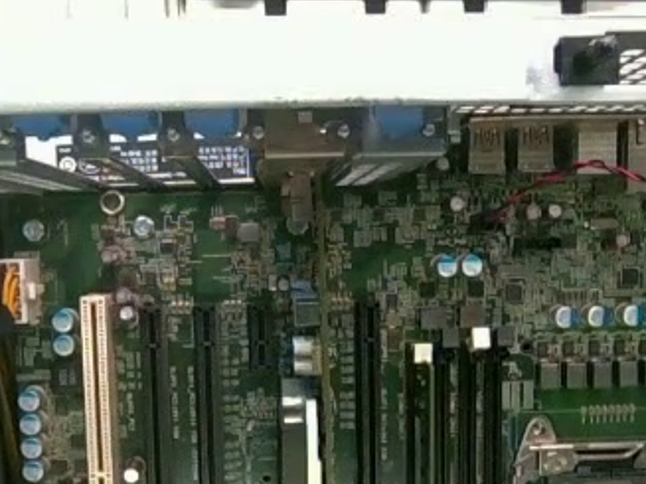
Q: Depth of the point at column 81, row 402 from the viewer in centimeters?
A: About 29.1 centimetres.
Q: Range to the point at column 429, row 0 in centimeters?
A: About 32.4 centimetres.
Q: Find the depth of the point at column 392, row 151. [centimeters]
A: About 19.1 centimetres.
